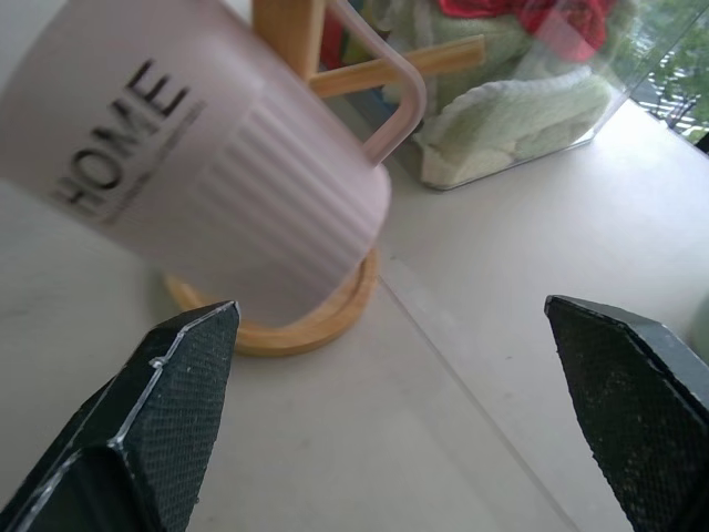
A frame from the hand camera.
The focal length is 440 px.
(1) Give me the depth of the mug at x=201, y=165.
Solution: 12cm
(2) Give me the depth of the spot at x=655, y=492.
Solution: 7cm
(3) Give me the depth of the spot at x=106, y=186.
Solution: 12cm
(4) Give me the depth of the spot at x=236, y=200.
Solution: 13cm
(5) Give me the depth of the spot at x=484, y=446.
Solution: 22cm
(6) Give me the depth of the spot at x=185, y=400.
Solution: 7cm
